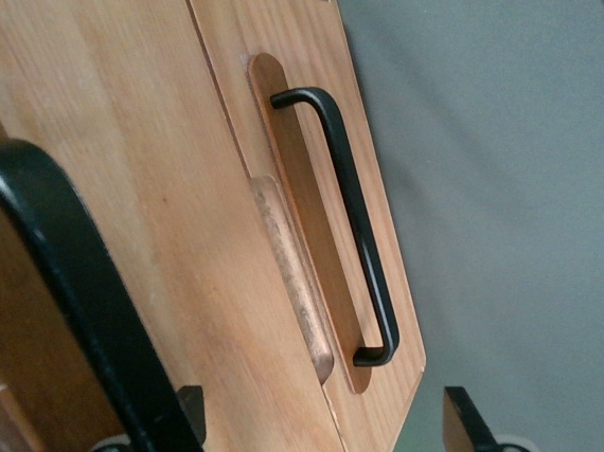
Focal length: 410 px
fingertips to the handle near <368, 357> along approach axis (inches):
3.9
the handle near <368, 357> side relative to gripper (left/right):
right
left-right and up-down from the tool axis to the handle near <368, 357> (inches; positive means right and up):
1.0, -1.0
